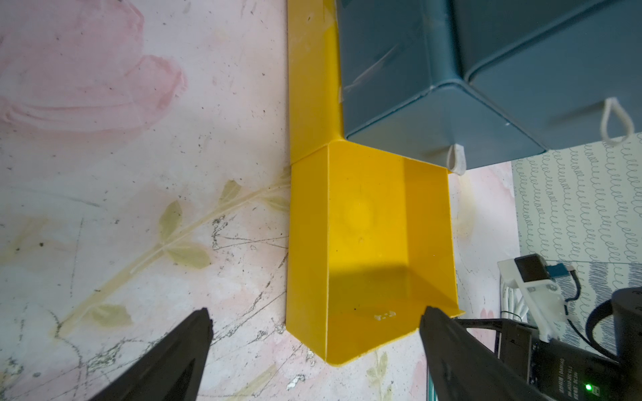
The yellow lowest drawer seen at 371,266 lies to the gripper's right.
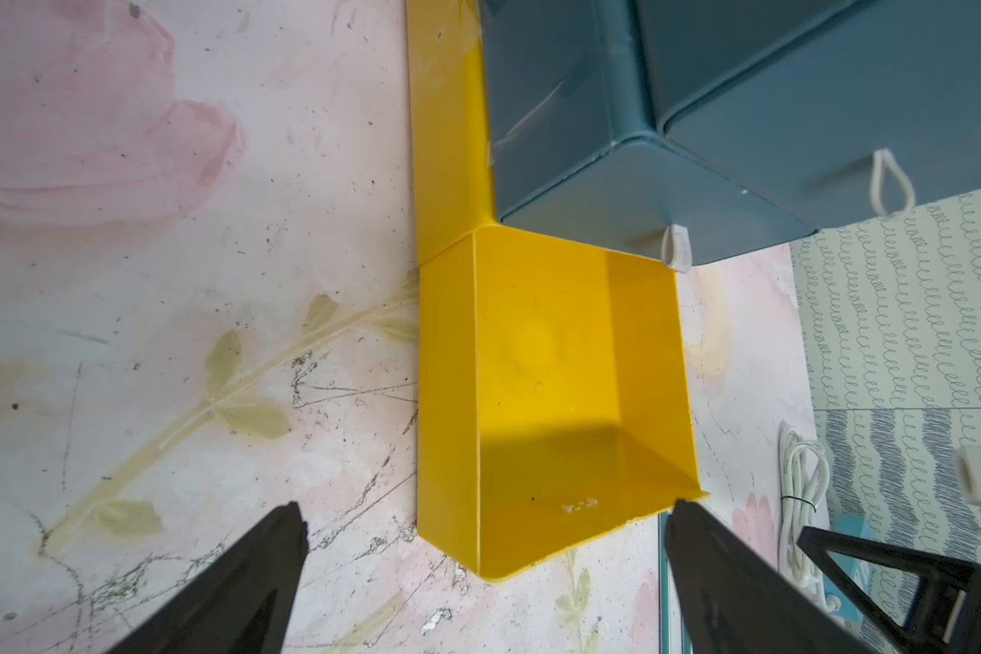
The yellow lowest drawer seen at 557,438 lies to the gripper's right.
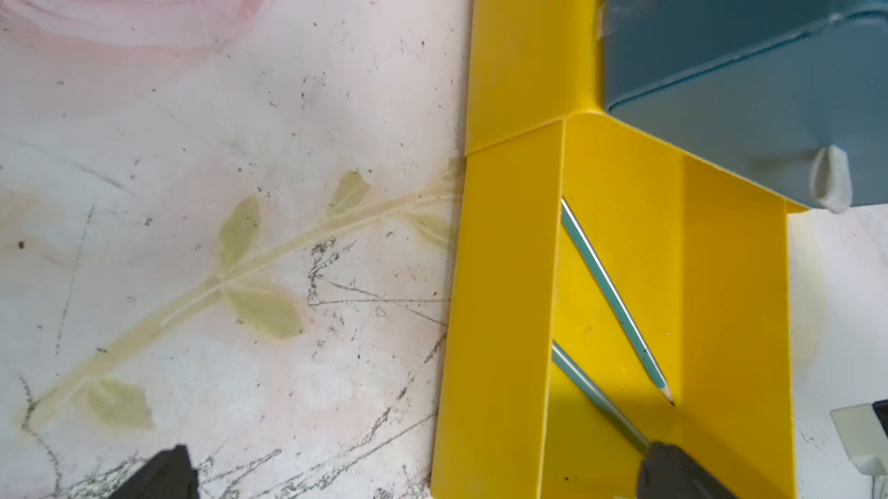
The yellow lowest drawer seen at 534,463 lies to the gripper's right.
